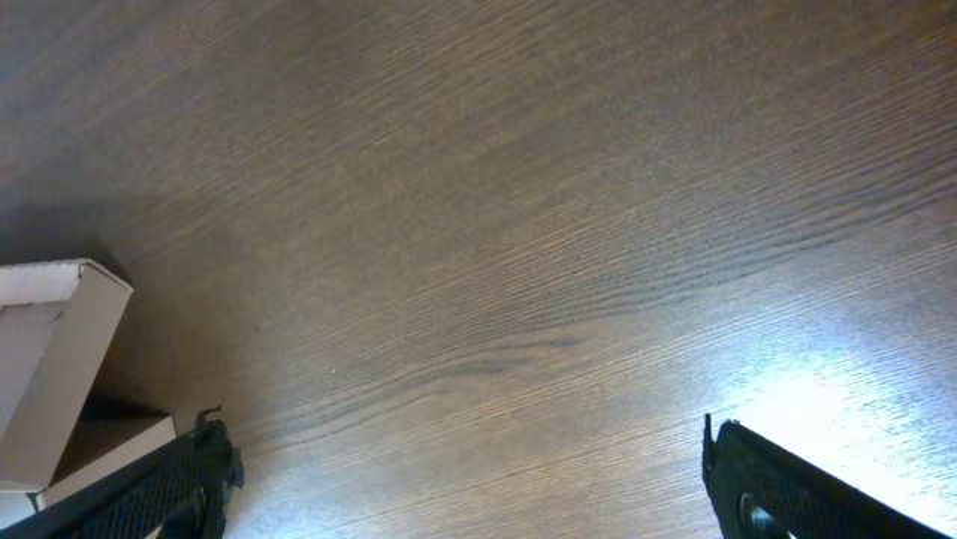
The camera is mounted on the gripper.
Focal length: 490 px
[request] How far are you from the box seen at (x=44, y=360)? Measure from the fingertips. Answer in a sentence.
[reply] Right now, the box seen at (x=44, y=360) is 13.4 inches from the gripper tips.
